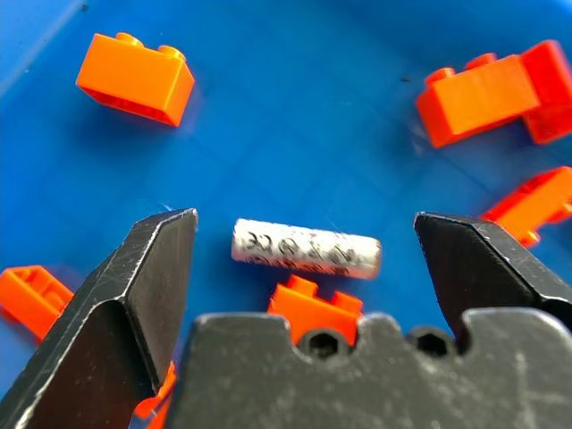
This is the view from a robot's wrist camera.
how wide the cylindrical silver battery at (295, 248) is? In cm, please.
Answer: 1.6 centimeters.
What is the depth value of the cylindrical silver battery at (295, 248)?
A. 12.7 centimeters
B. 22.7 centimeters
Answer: A.
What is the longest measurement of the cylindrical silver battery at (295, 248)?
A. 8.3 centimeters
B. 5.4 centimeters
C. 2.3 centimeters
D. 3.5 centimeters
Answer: B.
